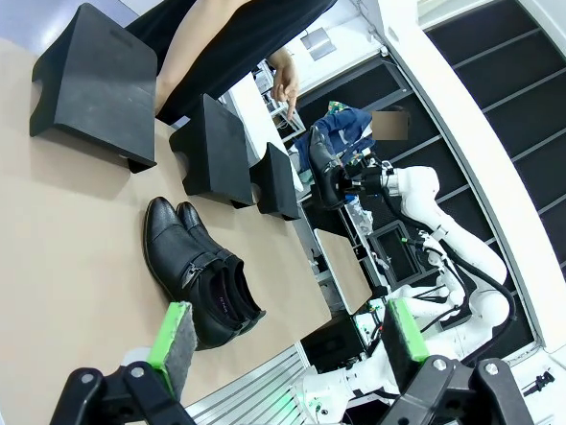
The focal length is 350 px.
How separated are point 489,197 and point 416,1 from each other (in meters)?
3.13

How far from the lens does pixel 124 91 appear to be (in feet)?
1.69

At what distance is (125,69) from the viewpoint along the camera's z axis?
52.4 cm

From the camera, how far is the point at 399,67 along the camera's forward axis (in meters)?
5.19

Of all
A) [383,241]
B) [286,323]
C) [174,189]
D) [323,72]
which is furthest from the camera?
[323,72]

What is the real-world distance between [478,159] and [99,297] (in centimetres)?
495.7

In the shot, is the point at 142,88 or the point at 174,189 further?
the point at 174,189

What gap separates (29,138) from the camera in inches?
15.31

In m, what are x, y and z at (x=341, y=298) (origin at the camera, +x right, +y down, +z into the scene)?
(0.360, 0.529, 2.066)

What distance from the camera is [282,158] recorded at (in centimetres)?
125.2

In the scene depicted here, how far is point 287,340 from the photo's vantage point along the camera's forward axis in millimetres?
850

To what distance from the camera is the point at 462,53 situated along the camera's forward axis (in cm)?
453.3

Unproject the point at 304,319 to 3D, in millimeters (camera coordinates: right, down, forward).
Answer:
(65, 328, 1026)

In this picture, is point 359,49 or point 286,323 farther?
point 359,49

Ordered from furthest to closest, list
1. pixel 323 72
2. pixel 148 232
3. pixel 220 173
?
pixel 323 72 → pixel 220 173 → pixel 148 232

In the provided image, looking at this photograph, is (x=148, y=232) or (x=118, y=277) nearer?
(x=118, y=277)

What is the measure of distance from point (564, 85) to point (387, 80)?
3.00m

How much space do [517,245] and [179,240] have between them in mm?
4738

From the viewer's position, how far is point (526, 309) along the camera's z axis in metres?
3.93

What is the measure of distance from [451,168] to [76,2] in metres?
5.00

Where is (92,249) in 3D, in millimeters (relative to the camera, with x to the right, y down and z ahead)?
(-264, 52, 431)

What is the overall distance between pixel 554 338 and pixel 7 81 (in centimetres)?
546.5

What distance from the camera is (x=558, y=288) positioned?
3564mm
